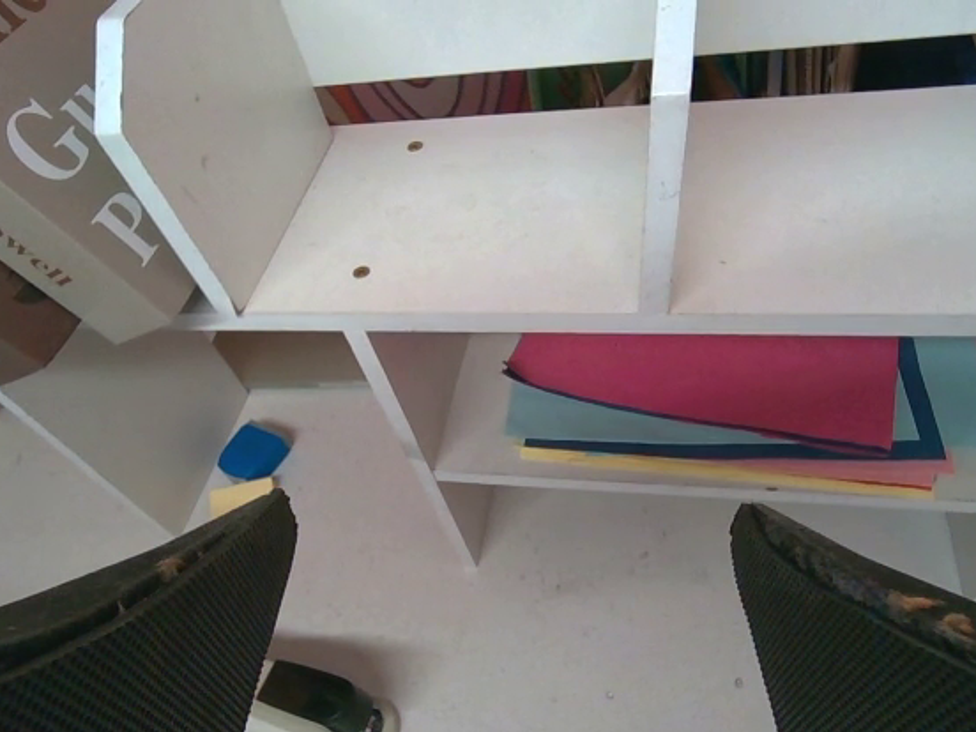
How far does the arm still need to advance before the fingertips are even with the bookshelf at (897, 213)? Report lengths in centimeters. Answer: It's 16.5 cm.
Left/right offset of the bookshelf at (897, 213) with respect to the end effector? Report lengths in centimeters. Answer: Something like 15.1 cm right.
